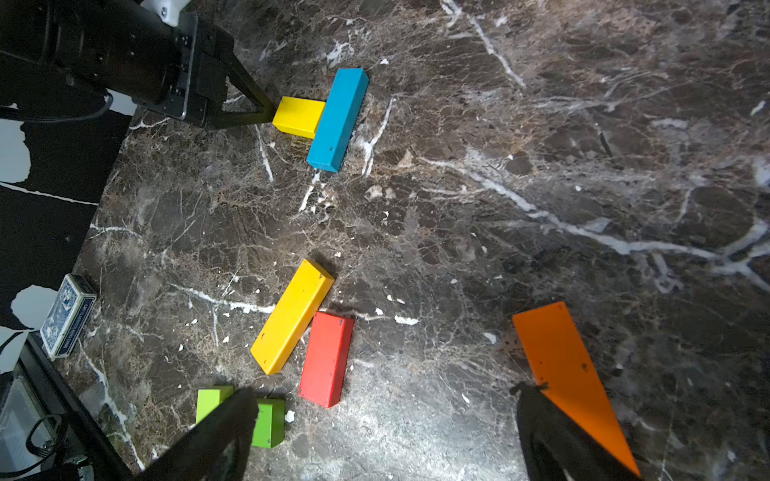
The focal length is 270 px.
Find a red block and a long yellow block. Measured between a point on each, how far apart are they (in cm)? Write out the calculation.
Red block: at (325, 359), depth ~ 20.4 cm
Long yellow block: at (311, 283), depth ~ 22.2 cm
Difference in the image plane ~ 5.4 cm
Depth difference = 22.2 - 20.4 = 1.8 cm
Distance = sqrt(difference in the image plane**2 + depth difference**2) = sqrt(5.4**2 + 1.8**2) = 5.7 cm
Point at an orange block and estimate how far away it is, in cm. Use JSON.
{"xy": [554, 348], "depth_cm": 14.9}
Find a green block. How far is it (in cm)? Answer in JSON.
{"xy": [268, 429], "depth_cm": 21.2}
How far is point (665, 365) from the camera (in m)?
0.140
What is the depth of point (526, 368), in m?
0.164
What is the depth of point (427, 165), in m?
0.217
